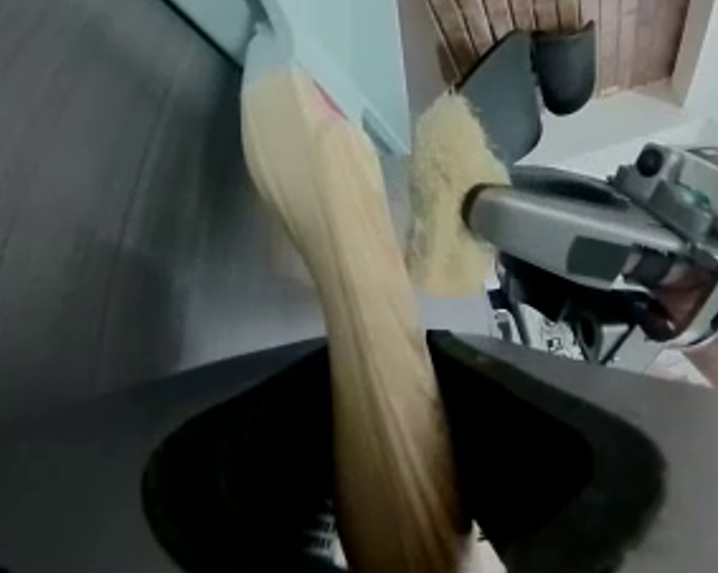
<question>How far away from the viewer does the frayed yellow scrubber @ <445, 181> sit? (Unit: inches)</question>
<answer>6.2</answer>
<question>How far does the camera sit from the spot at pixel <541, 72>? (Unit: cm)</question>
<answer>83.9</answer>
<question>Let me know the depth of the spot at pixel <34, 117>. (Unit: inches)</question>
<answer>2.4</answer>
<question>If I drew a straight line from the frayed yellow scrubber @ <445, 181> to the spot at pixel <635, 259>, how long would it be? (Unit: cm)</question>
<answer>9.8</answer>
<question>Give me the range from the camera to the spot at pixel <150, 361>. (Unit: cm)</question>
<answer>8.8</answer>
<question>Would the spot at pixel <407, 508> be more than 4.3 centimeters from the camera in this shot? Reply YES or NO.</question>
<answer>YES</answer>
